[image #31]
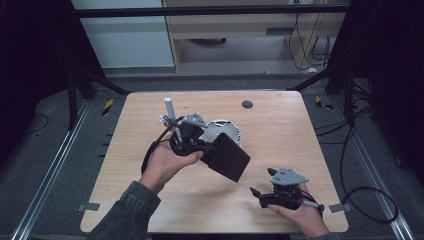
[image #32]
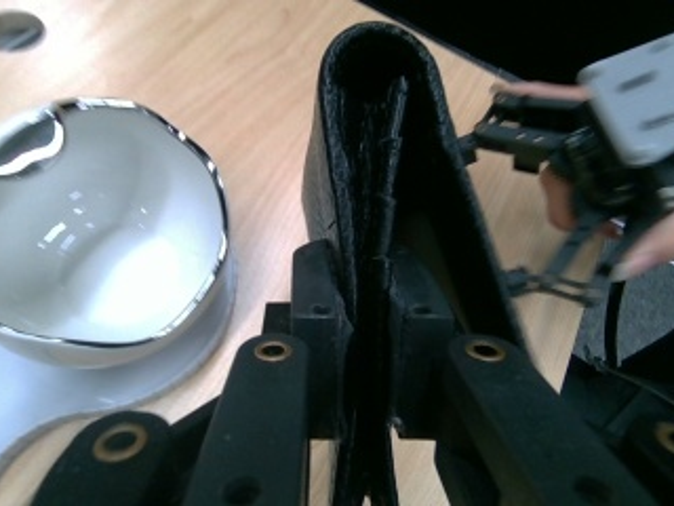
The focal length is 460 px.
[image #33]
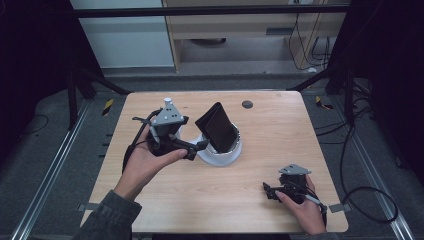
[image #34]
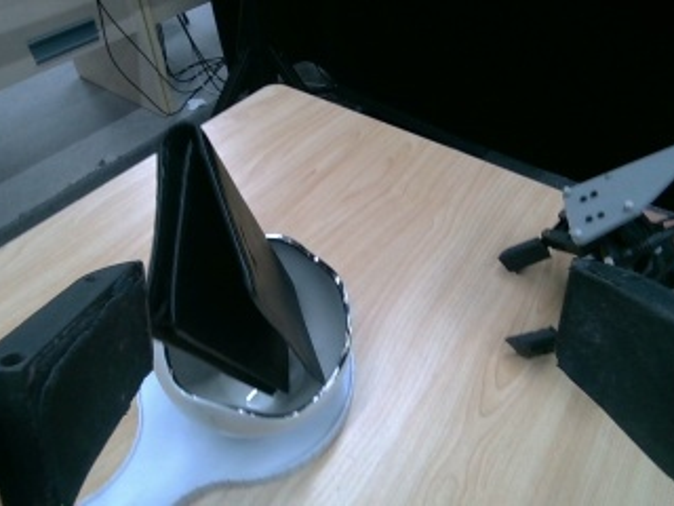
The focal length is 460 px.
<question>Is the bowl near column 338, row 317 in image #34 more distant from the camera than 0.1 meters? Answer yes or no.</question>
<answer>Yes</answer>
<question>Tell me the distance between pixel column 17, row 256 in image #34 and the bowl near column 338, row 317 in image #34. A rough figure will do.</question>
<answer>Approximately 0.34 meters.</answer>
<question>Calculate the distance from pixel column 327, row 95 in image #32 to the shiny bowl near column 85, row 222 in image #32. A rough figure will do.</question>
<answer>That's roughly 0.23 meters.</answer>
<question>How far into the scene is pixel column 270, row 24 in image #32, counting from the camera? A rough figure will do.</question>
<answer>About 0.43 meters.</answer>
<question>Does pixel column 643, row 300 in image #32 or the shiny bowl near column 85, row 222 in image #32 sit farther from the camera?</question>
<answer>Pixel column 643, row 300 in image #32 is the more distant one.</answer>
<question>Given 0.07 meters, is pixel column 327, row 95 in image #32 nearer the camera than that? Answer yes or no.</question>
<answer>No</answer>
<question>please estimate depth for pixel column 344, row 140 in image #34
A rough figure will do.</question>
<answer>Somewhere near 0.58 meters.</answer>
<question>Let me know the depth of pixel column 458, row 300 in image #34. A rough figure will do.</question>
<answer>Around 0.42 meters.</answer>
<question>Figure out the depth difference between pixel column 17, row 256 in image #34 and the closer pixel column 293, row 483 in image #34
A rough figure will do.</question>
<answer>Depth difference is 0.13 meters.</answer>
